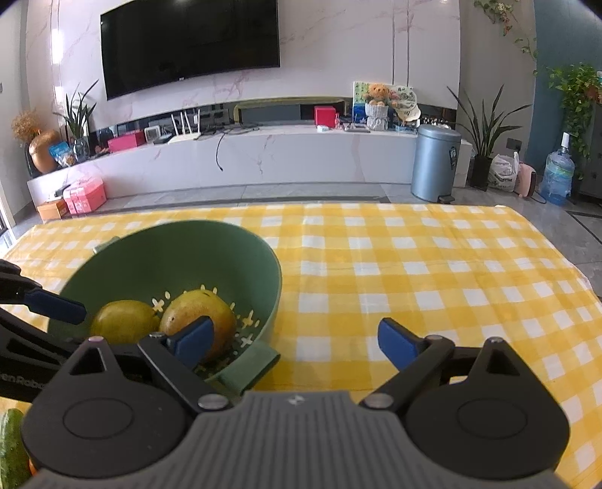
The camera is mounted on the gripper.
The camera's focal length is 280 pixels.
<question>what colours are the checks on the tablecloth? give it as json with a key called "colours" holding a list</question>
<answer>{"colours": ["yellow", "white"]}</answer>
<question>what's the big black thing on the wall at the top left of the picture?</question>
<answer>it's a flat-screen tv.</answer>
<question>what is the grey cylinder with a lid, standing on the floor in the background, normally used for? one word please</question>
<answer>rubbish</answer>
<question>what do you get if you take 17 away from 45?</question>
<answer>45 minus 17 is 28.</answer>
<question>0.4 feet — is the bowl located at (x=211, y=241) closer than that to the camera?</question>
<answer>No.</answer>
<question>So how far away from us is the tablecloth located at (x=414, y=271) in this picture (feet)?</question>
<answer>Approximately 1.0 feet.</answer>
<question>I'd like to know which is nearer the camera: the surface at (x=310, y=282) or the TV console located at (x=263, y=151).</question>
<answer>The surface at (x=310, y=282).</answer>
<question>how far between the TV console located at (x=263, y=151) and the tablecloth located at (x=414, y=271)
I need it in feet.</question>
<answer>Approximately 4.5 feet.</answer>
